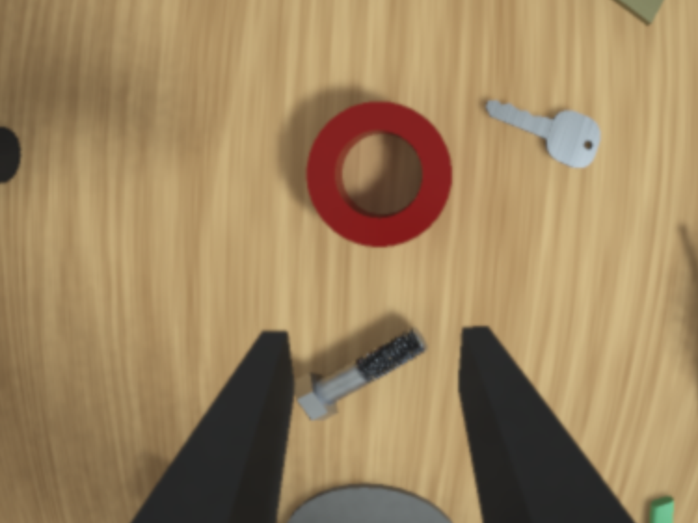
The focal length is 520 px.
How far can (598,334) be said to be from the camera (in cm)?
20.3

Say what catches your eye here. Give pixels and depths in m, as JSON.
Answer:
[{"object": "key", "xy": [555, 133], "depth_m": 0.188}, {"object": "bolt", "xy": [356, 375], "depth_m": 0.204}]

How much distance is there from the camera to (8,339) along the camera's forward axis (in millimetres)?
246

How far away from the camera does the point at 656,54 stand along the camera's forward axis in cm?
18.0

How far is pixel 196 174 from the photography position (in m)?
0.215

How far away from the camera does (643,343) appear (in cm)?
20.1

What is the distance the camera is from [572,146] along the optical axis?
0.618 feet

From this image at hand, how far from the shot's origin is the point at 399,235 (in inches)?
7.42
